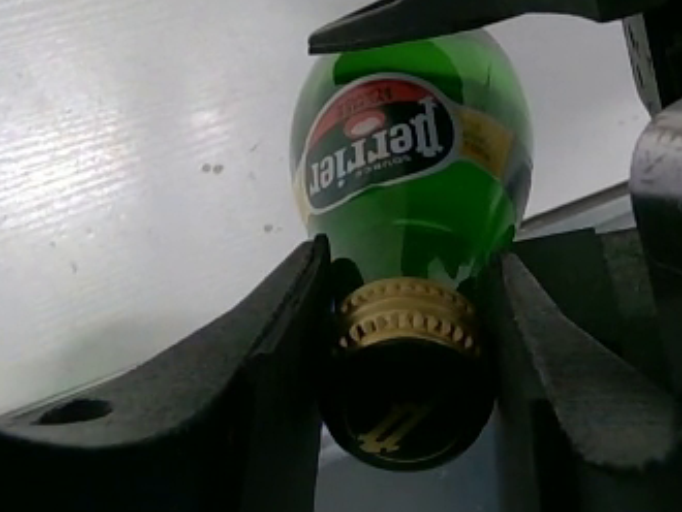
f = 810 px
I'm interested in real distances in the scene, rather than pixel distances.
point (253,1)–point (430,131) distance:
21.7 centimetres
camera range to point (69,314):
40.9 centimetres
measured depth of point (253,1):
36.1 centimetres
